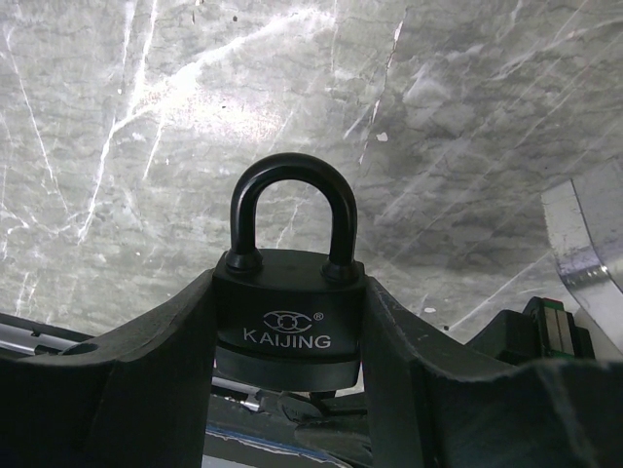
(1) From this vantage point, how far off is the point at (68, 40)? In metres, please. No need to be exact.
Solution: Roughly 0.22 metres from the viewpoint.
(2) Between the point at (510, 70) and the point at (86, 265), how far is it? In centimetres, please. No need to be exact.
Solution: Around 34 centimetres, point to point.
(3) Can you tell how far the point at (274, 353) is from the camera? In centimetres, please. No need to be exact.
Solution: 14 centimetres or so.
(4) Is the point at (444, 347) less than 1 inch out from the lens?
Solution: No
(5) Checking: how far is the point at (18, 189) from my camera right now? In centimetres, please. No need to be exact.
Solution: It's 29 centimetres away.
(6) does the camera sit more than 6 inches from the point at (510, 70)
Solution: Yes
